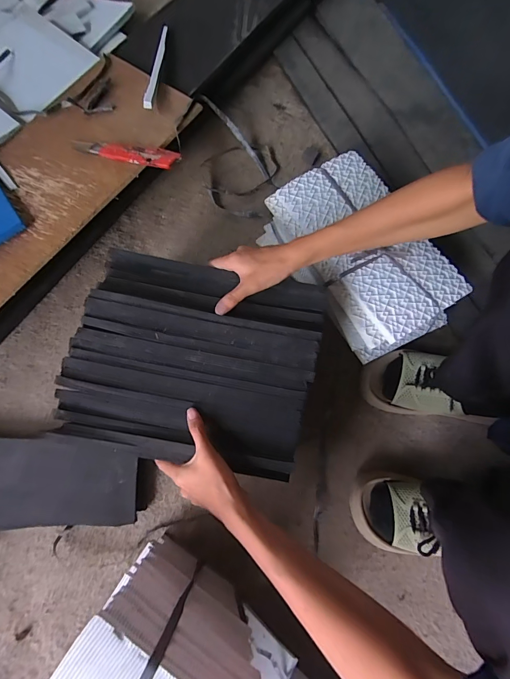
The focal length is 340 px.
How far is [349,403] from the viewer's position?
0.552 m

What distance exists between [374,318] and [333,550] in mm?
344

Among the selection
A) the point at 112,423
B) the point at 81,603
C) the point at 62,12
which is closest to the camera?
the point at 112,423

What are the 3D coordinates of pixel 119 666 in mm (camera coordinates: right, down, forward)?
(-104, 252, 263)

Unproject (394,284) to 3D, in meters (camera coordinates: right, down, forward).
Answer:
(0.196, -0.077, 0.481)

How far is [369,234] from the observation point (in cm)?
37.1

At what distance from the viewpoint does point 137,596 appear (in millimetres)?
315

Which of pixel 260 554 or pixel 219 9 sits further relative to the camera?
pixel 219 9

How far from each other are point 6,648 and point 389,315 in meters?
0.689

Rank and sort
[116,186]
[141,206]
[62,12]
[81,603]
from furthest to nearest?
[62,12] > [141,206] > [116,186] > [81,603]

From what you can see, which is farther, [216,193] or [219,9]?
[219,9]

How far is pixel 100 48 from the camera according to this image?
0.694m

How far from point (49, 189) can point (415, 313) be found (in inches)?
23.51

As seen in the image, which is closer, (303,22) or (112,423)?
(112,423)

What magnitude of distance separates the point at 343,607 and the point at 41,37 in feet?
3.194

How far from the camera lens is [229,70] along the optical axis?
2.171ft

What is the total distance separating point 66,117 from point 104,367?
478mm

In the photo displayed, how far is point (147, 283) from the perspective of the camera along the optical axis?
0.433 meters

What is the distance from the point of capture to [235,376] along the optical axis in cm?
39.8

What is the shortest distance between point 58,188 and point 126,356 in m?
0.350

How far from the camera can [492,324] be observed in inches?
10.93

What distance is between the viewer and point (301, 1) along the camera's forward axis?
0.725 m

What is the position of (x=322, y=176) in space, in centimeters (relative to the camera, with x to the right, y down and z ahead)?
(10.3, -24.9, 52.3)
